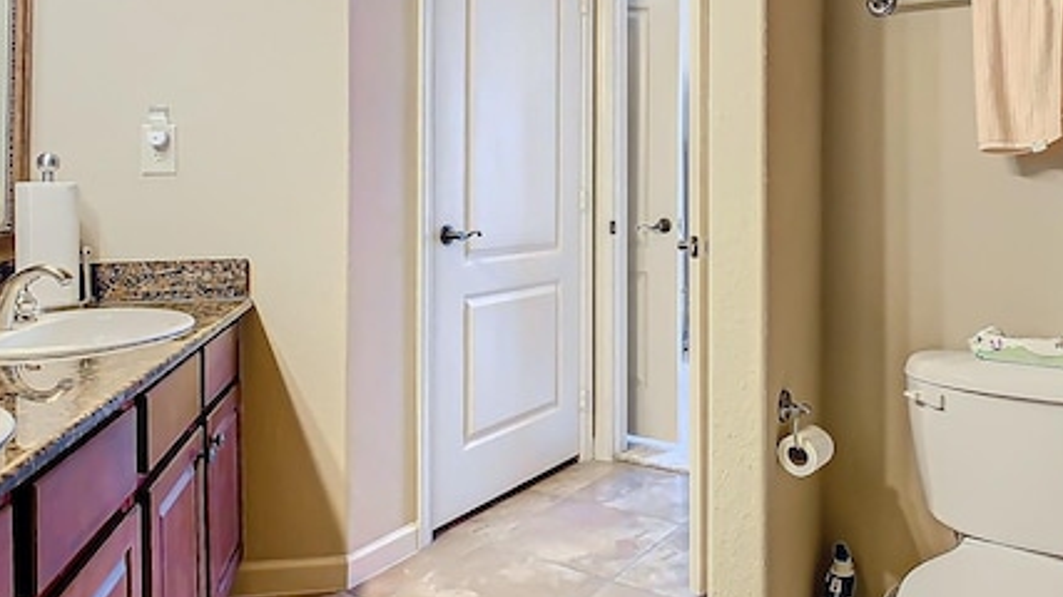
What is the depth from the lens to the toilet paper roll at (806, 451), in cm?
169.9
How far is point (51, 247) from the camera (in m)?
2.00
